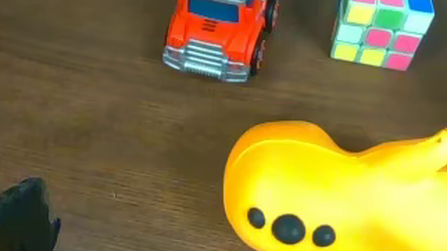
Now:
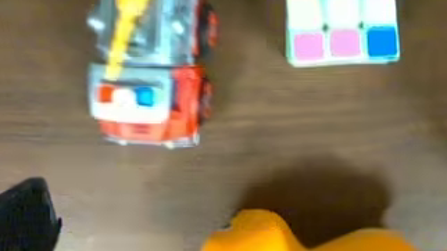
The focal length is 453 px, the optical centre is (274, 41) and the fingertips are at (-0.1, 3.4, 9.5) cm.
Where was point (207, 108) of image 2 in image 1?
[259, 63]
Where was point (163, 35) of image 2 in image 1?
out of view
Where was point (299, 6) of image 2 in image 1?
out of view
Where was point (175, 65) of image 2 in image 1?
out of view
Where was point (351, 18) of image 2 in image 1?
out of view
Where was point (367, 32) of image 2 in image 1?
out of view
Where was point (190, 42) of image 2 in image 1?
out of view
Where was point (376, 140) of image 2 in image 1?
[408, 132]
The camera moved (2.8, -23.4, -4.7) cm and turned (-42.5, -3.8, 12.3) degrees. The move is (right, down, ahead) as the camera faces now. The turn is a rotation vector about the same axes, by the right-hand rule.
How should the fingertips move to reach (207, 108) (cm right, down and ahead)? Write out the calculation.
Same point in image 1: (259, 63)
Lens distortion: small
Without the rotation = (259, 63) rotated by (42.5, 3.8, -12.3) degrees = (252, -332)
Shift in y = -332 - 108 = -440 px
Pixels from centre = -332 - 41 = -373 px
Depth = (focal length * move down - pixels from centre * move ahead) / shift = (453 * (-23.4) - (-373) * (-4.7)) / (-440) = (-10600.2 - 1753.1) / (-440) = -12353.3 / (-440) = 28.1 cm
Right of the camera = (x - centre x) * depth / focal length = (207 - 274) * 28.1 / 453 = -4.2 cm
Down from the camera = (y - centre y) * depth / focal length = (108 - 41) * 28.1 / 453 = 4.2 cm
Offset = (right, down, depth) - fingertips = (-4.2, 4.2, 28.1) - (-0.1, 3.4, 9.5) = (-4.1, 0.8, 18.6) cm
Between the fingers? no
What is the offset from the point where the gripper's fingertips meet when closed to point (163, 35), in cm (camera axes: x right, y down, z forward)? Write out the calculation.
Same point in image 1: out of view, so can't triangulate
Estimated depth ≈ 22.9 cm
Right of the camera = (x - centre x) * depth / focal length = (163 - 274) * 22.9 / 453 = -5.6 cm
Down from the camera = (y - centre y) * depth / focal length = (35 - 41) * 22.9 / 453 = -0.3 cm
Offset = (right, down, depth) - fingertips = (-5.6, -0.3, 22.9) - (-0.1, 3.4, 9.5) = (-5.5, -3.7, 13.4) cm
Between the fingers? no
